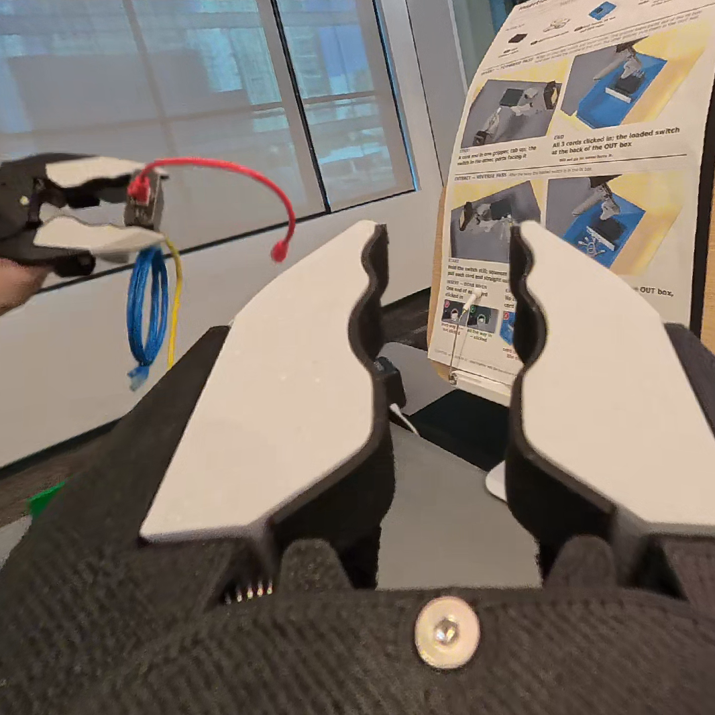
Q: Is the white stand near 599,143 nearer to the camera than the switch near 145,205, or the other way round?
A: The white stand
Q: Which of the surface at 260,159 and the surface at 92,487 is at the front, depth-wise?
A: The surface at 92,487
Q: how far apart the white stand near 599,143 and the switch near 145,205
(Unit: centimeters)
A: 39.0 centimetres
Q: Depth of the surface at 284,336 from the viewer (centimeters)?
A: 9.6 centimetres
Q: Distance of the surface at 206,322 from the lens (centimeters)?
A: 317.2 centimetres
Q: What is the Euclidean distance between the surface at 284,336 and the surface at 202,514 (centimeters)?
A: 3.2 centimetres
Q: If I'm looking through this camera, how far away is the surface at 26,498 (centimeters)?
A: 265.2 centimetres
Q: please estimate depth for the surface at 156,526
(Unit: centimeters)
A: 7.3 centimetres
